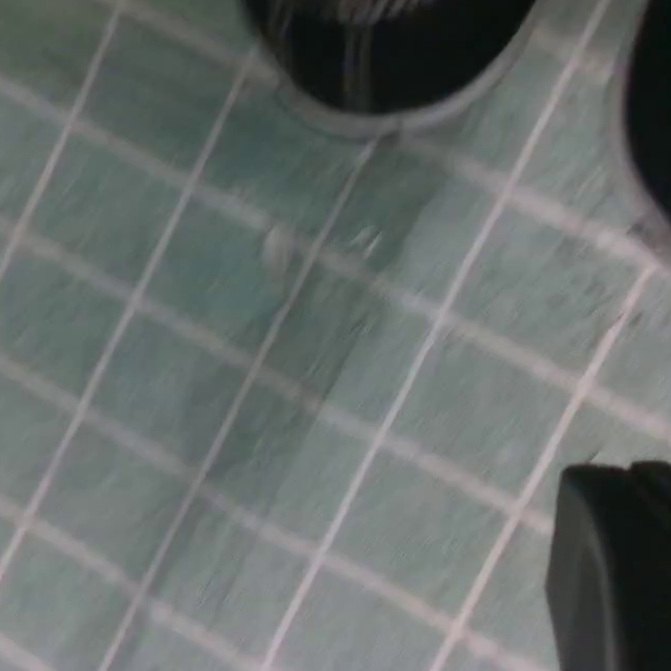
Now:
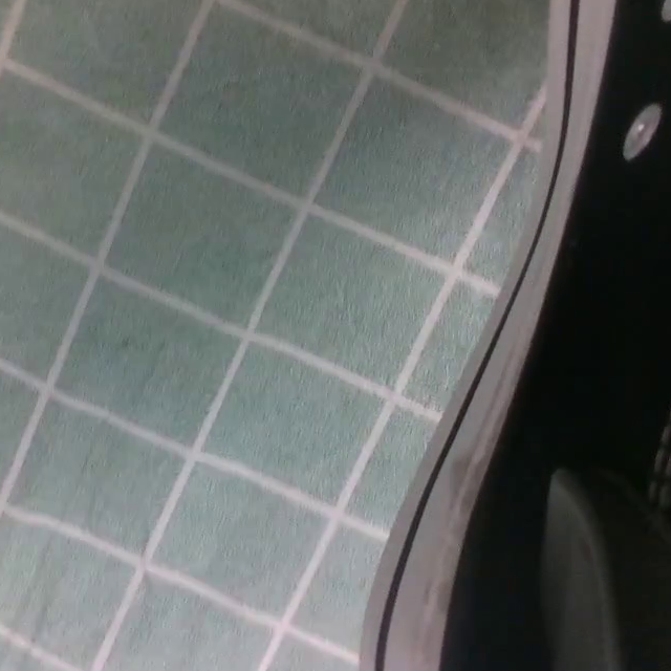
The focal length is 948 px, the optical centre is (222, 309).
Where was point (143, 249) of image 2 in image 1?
[198, 553]
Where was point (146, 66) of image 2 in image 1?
[207, 401]
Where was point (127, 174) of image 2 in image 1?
[188, 489]
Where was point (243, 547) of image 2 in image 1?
out of view
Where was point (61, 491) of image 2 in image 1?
out of view
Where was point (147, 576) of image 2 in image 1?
out of view
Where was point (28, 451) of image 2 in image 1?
out of view
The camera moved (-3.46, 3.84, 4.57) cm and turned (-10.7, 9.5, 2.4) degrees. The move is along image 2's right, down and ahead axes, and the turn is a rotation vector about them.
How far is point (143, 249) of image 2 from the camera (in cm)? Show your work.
Same point in image 1: (198, 553)
Lens distortion: small
Corrected for the turn = (198, 553) rotated by (10.7, -9.5, -2.4) degrees = (48, 377)
Disparity in y = 377 - 249 = 128 px
Pixels from centre = 377 - 309 = 68 px
Depth = (focal length × move down - pixels from centre × move ahead) / disparity = (948 × 3.84 - 68 × 4.57) / 128 = (3640.32 - 310.76) / 128 = 3329.56 / 128 = 26.0 cm
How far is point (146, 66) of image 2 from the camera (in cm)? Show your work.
Same point in image 1: (207, 401)
Lens distortion: small
Corrected for the turn = (207, 401) rotated by (10.7, -9.5, -2.4) degrees = (48, 227)
Disparity in y = 227 - 66 = 161 px
Pixels from centre = 227 - 309 = -82 px
Depth = (focal length × move down - pixels from centre × move ahead) / disparity = (948 × 3.84 - (-82) × 4.57) / 161 = (3640.32 - (-374.74)) / 161 = 4015.06 / 161 = 24.9 cm
